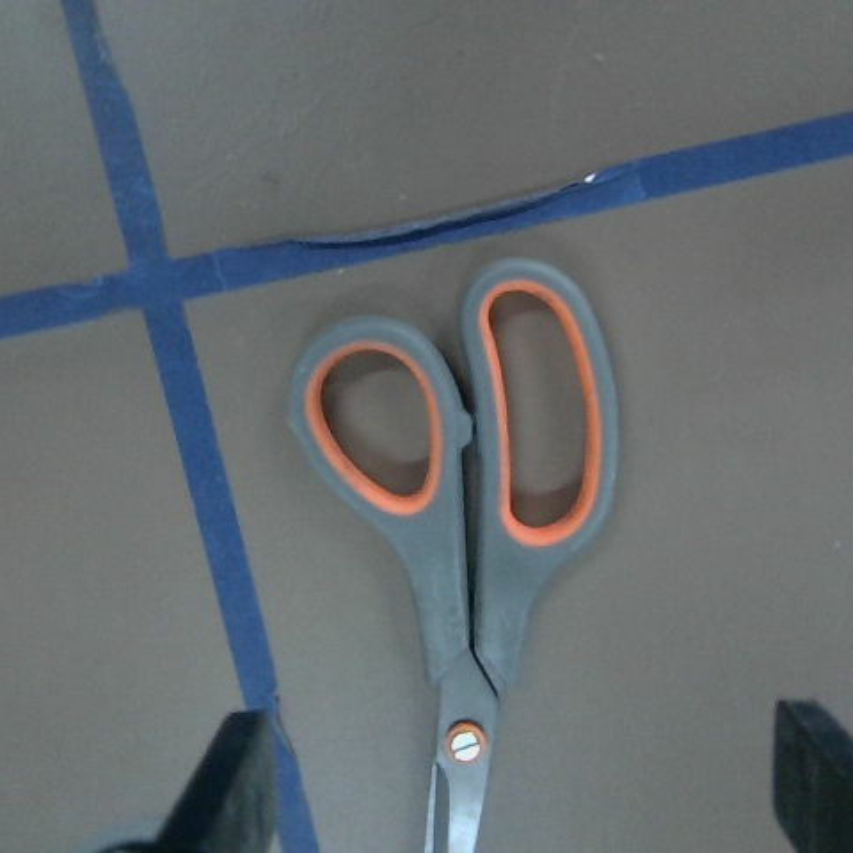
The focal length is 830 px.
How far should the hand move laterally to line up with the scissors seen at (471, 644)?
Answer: 0.9 centimeters left.
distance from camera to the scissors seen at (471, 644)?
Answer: 21.0 centimeters.
